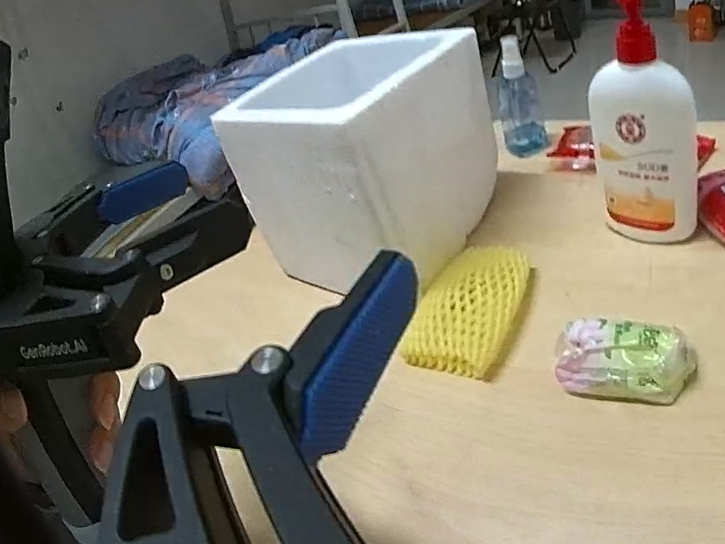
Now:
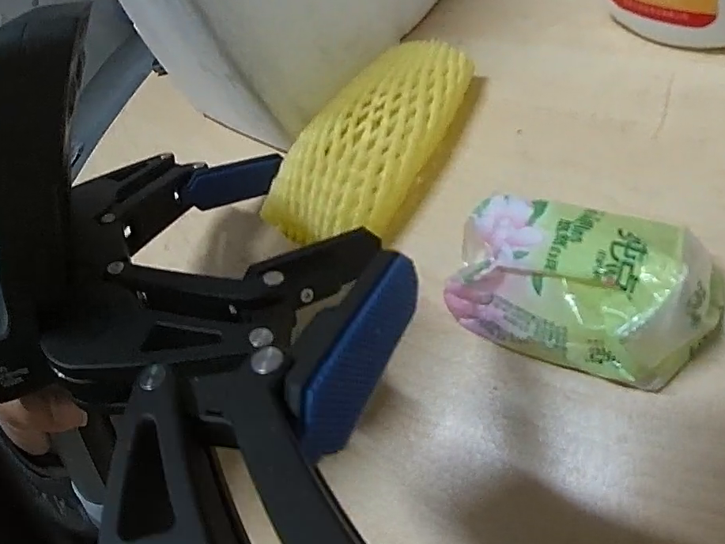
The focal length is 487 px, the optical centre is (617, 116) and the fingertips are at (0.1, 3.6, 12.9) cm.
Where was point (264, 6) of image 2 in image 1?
[404, 212]
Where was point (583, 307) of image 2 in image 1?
[634, 359]
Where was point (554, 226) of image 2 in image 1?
[614, 327]
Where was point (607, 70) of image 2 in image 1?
[611, 257]
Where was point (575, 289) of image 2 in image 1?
[628, 352]
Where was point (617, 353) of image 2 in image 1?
[654, 377]
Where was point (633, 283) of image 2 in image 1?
[656, 345]
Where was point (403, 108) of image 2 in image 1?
[499, 283]
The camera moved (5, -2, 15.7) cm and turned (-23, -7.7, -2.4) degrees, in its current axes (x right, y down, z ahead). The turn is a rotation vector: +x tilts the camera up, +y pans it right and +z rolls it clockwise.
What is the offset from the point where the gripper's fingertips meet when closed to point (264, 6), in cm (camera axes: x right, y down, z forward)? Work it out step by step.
Match in image 1: (404, 212)
Lens distortion: too large to triangulate
Depth ~ 16.4 cm
Right of the camera ~ -15.1 cm
Down from the camera ~ -4.7 cm
Offset = (right, down, depth) - fingertips = (-15.1, -4.7, 16.4) - (0.1, 3.6, 12.9) = (-15.2, -8.3, 3.5) cm
If I closed now, would that point be between the fingertips? no
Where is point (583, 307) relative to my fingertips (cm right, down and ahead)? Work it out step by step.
Match in image 1: (634, 359)
Lens distortion: too large to triangulate
Depth ~ 11.7 cm
Right of the camera ~ -0.9 cm
Down from the camera ~ 4.9 cm
Offset = (right, down, depth) - fingertips = (-0.9, 4.9, 11.7) - (0.1, 3.6, 12.9) = (-1.0, 1.3, -1.2) cm
If I closed now, would that point be between the fingertips? yes
